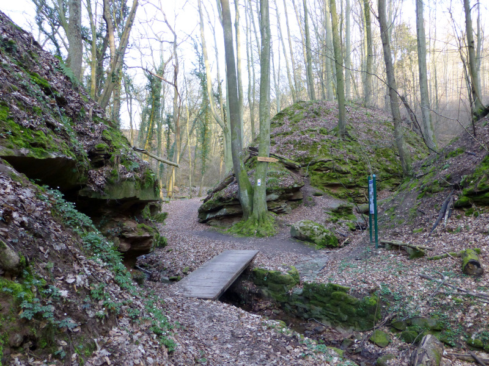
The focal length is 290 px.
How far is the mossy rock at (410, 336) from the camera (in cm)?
447.3
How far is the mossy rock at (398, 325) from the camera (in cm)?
471.1
